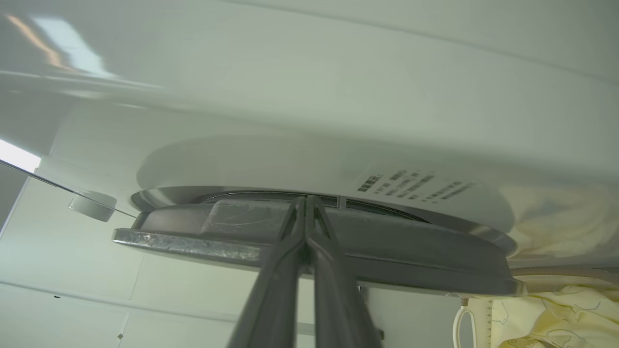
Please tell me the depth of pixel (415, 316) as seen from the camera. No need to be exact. I'd say 32 inches.
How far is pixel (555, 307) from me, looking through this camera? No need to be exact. Depth: 13 inches.
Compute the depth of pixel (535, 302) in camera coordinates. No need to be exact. Looks like 14 inches.
